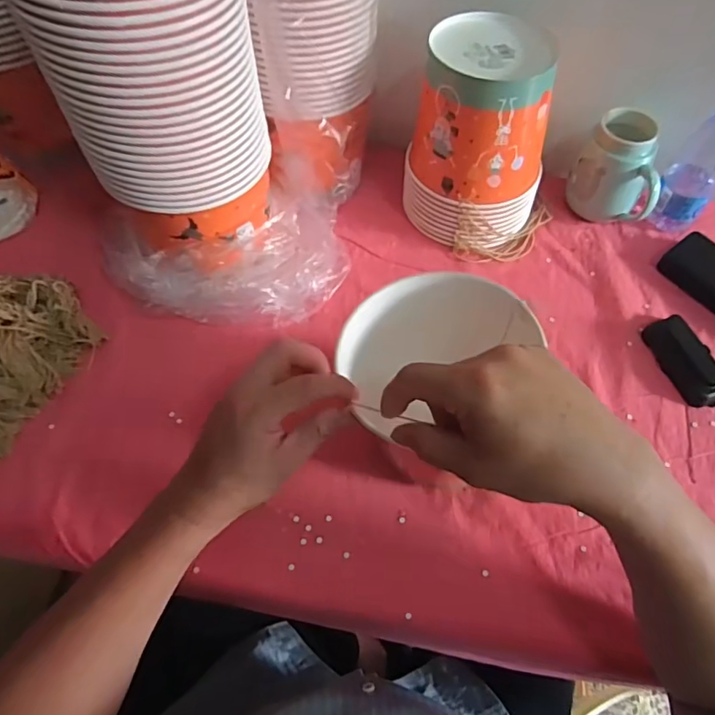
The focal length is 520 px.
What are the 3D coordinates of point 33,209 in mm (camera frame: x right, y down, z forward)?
(-387, -177, 683)

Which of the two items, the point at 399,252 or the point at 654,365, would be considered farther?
the point at 399,252

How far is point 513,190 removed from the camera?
0.593 meters

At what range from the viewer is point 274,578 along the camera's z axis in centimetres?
45.1

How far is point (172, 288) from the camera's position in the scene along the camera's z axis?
0.565 metres

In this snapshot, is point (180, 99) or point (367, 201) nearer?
point (180, 99)

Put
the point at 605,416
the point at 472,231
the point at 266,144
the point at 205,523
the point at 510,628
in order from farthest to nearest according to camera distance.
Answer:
the point at 472,231, the point at 266,144, the point at 510,628, the point at 205,523, the point at 605,416

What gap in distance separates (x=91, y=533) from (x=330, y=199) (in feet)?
1.417

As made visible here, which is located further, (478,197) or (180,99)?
(478,197)

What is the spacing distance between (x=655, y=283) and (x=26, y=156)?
83.2cm

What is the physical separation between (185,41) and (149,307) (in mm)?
261

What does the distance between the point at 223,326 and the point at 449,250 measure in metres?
0.286

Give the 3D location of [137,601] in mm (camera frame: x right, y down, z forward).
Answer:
(-150, 170, 367)

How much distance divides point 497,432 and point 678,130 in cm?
54.4

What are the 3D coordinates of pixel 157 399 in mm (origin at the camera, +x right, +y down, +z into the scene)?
(-200, 45, 548)

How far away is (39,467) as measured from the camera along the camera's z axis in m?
0.522

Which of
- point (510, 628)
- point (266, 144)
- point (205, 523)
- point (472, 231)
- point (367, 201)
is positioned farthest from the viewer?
point (367, 201)

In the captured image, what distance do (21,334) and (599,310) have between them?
2.023ft

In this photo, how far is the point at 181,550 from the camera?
14.68 inches

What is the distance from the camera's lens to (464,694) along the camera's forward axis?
0.578 m

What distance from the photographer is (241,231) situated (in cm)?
55.8

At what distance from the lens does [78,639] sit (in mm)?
353

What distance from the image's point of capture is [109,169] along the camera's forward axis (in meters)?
0.489
